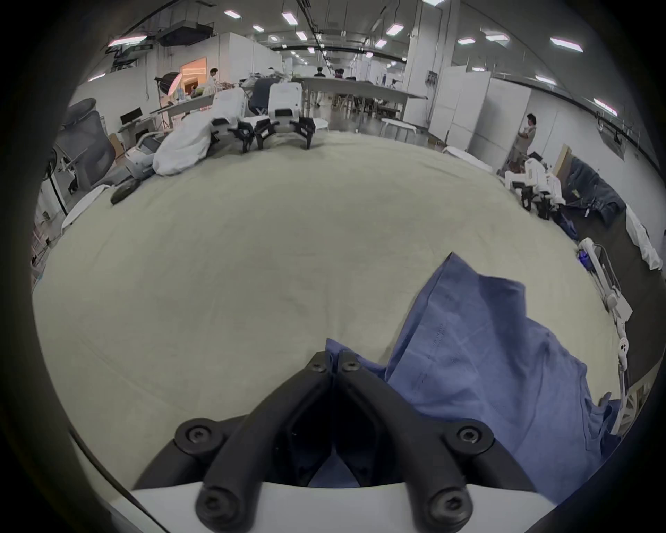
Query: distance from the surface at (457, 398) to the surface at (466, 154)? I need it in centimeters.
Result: 135
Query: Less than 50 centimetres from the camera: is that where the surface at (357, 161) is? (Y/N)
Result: Y.
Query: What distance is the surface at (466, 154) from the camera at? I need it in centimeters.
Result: 90
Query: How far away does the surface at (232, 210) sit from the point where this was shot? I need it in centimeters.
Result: 22
